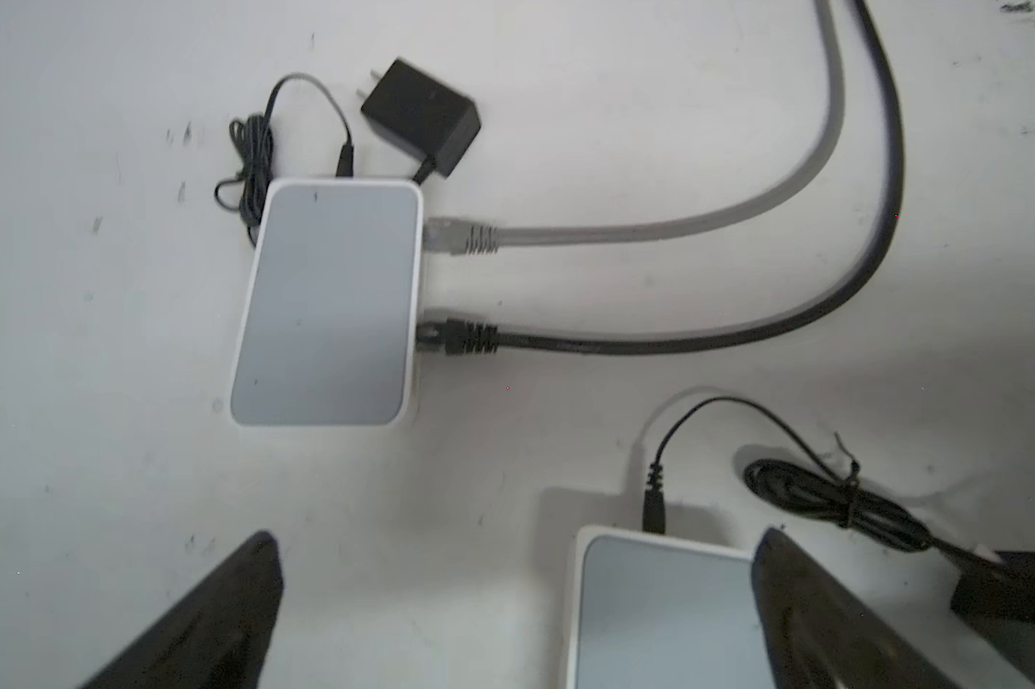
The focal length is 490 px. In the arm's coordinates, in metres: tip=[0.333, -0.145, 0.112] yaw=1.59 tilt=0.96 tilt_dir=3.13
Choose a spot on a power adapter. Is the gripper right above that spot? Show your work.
Power adapter: pixel (423, 116)
Going straight down, the gripper lands at: (495, 554)
Gap right in the picture ~ -0.039 m
Gap up in the picture ~ 0.179 m
Picture right, in the arm's axes = (cos(yaw), sin(yaw)) = (cos(1.59), sin(1.59)) = (-0.019, 1.000)
Picture up, in the arm's axes = (-sin(yaw), cos(yaw)) = (-1.000, -0.019)
Move = gap right * picture right + gap up * picture up = -0.039 * (-0.019, 1.000) + 0.179 * (-1.000, -0.019) = (-0.178, -0.042) m
Goal = tip + move = (0.333, -0.145) + (-0.178, -0.042) = (0.155, -0.187) m
Distance to move = sqrt((-0.178)**2 + (-0.042)**2) = 0.183 m
Lined up (within 0.02 m)? 0.183 >= 0.02, so no
